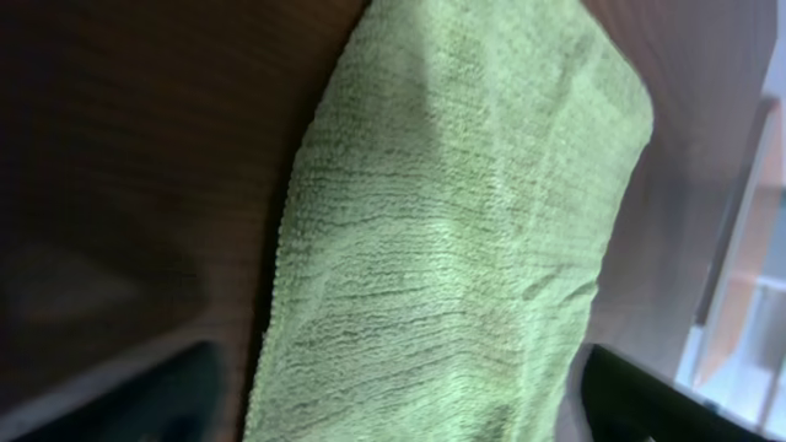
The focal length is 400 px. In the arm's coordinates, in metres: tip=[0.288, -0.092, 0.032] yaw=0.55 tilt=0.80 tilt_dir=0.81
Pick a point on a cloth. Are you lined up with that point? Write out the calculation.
Cloth: at (475, 139)
Spot straight below the gripper: (300, 305)
Gap right in the picture ≈ 0.080 m
Gap up in the picture ≈ 0.047 m
Picture right, in the arm's axes = (cos(yaw), sin(yaw)) = (cos(0.55), sin(0.55)) = (0.853, 0.523)
Picture up, in the arm's axes = (-sin(yaw), cos(yaw)) = (-0.523, 0.853)
Move = gap right × picture right + gap up × picture up = 0.080 × (0.853, 0.523) + 0.047 × (-0.523, 0.853) = (0.044, 0.082) m
New position = tip + move = (0.288, -0.092) + (0.044, 0.082) = (0.332, -0.010) m
Length of the move = √(0.044² + 0.082²) = 0.093 m
Lined up (within 0.02 m)? 0.093 ≥ 0.02, so no
